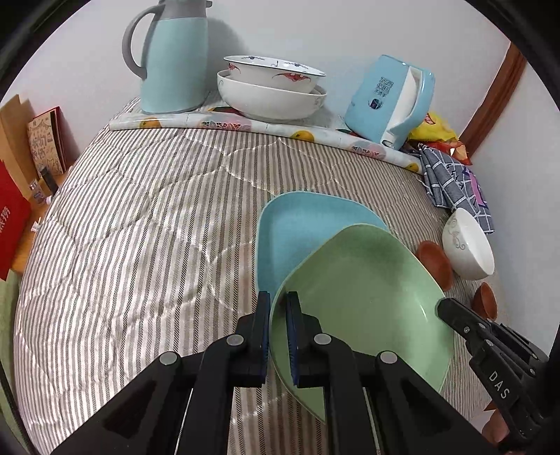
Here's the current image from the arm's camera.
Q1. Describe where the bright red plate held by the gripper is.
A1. The plate at the gripper is light green, not red, and it is at the lower right, in front of a blue plate.

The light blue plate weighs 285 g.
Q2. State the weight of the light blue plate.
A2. 285 g

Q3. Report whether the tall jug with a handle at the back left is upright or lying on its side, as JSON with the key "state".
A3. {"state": "upright"}

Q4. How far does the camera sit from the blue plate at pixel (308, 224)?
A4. 21.0 cm

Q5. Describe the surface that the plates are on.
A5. They are on a table or counter covered with a striped, grey-beige cloth.

